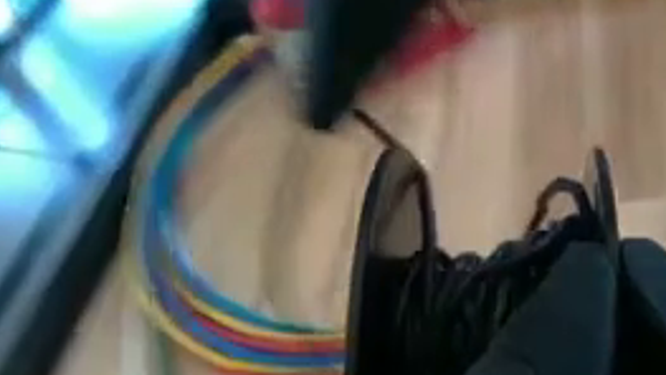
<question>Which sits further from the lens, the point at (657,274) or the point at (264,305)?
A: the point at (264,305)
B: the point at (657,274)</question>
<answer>A</answer>
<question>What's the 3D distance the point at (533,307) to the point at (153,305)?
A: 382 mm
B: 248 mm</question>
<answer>A</answer>
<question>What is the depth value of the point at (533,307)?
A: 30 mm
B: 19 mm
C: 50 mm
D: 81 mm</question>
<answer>D</answer>
